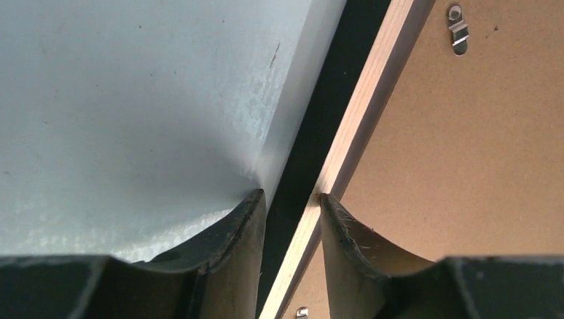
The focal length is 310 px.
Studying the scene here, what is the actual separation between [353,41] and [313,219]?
0.281 feet

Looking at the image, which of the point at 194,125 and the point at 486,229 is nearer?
the point at 194,125

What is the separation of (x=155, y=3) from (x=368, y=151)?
0.116 m

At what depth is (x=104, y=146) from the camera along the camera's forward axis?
0.307 feet

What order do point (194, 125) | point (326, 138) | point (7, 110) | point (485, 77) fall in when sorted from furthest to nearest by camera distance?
point (485, 77) > point (326, 138) > point (194, 125) > point (7, 110)

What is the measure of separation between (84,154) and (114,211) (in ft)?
0.079

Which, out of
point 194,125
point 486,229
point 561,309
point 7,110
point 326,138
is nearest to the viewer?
point 561,309

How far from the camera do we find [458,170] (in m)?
0.192

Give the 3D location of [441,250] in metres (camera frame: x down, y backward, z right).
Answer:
(0.065, -0.218, 0.114)

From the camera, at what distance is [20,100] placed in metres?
0.076

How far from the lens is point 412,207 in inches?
7.52

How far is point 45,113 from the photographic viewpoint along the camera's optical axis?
0.263 feet

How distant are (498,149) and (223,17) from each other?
0.623 ft

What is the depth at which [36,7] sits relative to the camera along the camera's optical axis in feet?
0.229

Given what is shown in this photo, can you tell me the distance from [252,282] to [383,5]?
116mm

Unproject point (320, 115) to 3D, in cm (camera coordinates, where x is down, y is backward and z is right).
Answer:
(-2.0, -14.0, 1.8)

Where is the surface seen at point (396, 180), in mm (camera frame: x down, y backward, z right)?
(12, -177, 65)

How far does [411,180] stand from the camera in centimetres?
18.1

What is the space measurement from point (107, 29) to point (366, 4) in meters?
0.094

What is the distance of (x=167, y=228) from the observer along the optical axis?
0.124m

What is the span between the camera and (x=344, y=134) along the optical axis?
14.2 centimetres

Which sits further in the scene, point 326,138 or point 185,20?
point 326,138

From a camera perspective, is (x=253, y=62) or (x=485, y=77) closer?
(x=253, y=62)
